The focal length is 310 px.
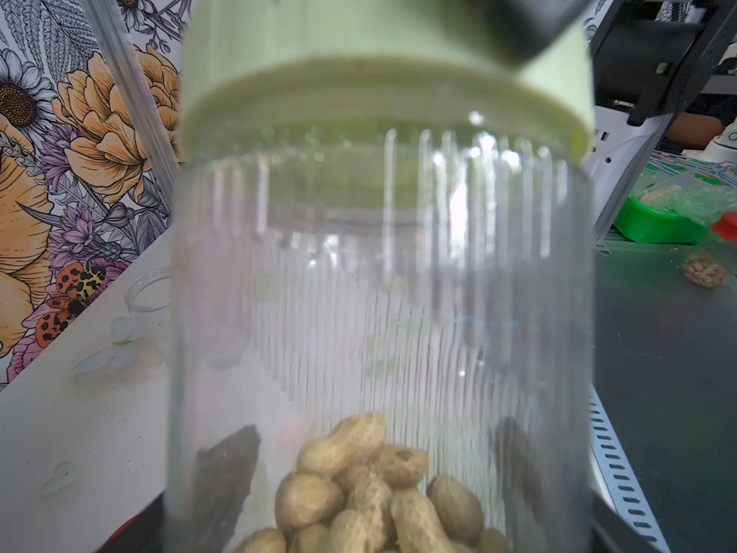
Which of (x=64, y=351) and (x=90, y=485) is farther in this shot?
(x=64, y=351)

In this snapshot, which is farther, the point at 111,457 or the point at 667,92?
the point at 111,457

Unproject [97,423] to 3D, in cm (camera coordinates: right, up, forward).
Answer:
(-36.1, -18.4, 43.5)

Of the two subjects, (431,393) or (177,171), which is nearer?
(431,393)

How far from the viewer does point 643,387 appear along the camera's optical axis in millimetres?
445

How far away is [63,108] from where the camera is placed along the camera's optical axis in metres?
0.532

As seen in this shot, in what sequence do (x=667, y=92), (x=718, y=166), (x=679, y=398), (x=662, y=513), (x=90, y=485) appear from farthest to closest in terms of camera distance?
(x=718, y=166) → (x=679, y=398) → (x=90, y=485) → (x=662, y=513) → (x=667, y=92)

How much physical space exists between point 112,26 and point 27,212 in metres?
0.348

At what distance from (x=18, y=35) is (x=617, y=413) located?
99.7 cm

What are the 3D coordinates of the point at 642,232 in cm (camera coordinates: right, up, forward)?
(63.0, 9.6, 68.3)

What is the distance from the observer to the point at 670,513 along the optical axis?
0.340m

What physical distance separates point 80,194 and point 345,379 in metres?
0.710

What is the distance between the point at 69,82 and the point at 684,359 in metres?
1.101

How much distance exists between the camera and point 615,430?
40.3 cm

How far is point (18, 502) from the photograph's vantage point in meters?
0.373

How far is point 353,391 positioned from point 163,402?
47.5 cm

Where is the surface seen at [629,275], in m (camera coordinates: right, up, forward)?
(0.544, 0.003, 0.622)

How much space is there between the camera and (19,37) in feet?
1.527

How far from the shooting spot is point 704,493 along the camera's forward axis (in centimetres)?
35.3

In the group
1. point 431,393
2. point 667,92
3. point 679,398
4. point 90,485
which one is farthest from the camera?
point 679,398

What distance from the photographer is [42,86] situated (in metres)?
0.498

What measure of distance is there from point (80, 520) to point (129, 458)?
61mm

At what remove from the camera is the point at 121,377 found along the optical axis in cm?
48.6
